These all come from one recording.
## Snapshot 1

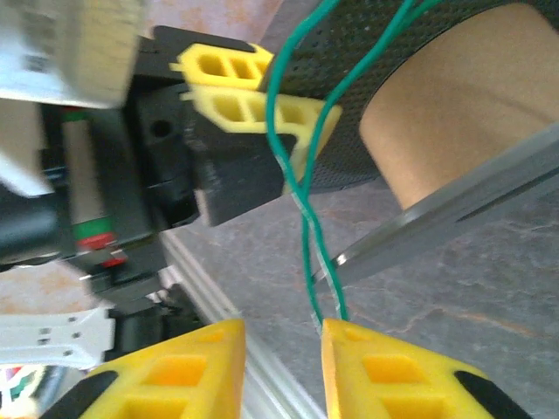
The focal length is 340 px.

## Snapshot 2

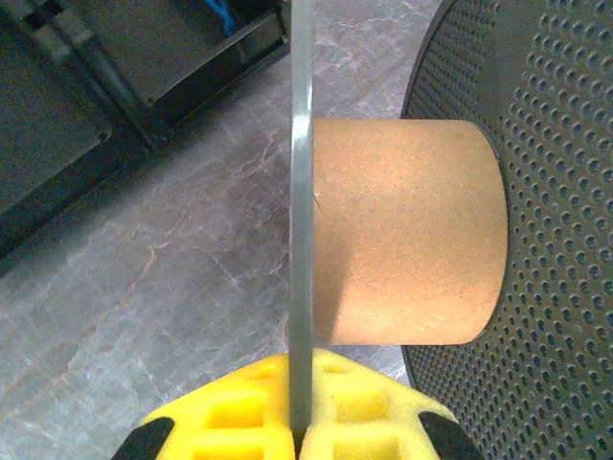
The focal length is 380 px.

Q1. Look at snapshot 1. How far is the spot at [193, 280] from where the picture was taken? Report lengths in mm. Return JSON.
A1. {"answer_mm": 564}

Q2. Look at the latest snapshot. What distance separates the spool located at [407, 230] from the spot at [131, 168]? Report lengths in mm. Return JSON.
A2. {"answer_mm": 183}

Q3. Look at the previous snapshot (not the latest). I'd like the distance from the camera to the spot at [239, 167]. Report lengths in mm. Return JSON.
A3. {"answer_mm": 110}

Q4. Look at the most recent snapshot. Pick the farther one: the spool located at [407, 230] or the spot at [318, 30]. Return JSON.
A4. {"answer": "spot at [318, 30]"}

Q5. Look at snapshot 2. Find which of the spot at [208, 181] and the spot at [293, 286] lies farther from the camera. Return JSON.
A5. {"answer": "spot at [208, 181]"}

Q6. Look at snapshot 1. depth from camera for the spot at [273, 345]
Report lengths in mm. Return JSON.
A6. {"answer_mm": 434}

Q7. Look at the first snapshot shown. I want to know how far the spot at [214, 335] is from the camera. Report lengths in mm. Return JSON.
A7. {"answer_mm": 81}

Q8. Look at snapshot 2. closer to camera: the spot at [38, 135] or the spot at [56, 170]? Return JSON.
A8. {"answer": "spot at [56, 170]"}

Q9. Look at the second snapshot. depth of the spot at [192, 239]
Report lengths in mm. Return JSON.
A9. {"answer_mm": 236}

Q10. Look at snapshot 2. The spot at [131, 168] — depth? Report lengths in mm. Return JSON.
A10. {"answer_mm": 232}

